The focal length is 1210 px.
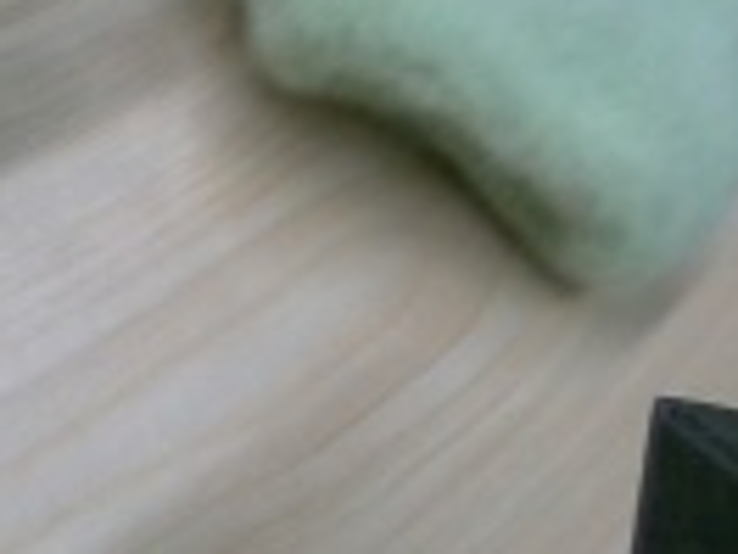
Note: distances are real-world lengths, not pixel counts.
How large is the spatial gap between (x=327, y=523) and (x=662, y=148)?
65 millimetres

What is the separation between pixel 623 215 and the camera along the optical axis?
16.0 cm

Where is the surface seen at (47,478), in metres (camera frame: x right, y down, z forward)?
(-0.033, 0.021, 0.120)

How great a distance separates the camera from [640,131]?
0.527 feet

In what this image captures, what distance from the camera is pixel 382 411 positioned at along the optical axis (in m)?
0.145

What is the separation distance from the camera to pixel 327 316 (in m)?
0.149

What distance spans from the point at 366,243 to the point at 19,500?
59 millimetres

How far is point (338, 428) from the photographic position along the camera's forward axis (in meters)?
0.141

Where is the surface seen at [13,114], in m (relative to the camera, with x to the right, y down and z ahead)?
(-0.043, -0.020, 0.145)

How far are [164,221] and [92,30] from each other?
31 mm

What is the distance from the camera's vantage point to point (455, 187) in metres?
0.171

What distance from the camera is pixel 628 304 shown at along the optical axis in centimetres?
17.3

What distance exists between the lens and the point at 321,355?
5.73 inches

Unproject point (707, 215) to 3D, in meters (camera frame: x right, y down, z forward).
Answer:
(0.042, -0.007, 0.169)

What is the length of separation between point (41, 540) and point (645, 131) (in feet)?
0.295

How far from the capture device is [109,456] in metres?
0.125

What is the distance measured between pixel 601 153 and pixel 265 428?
5.4 cm
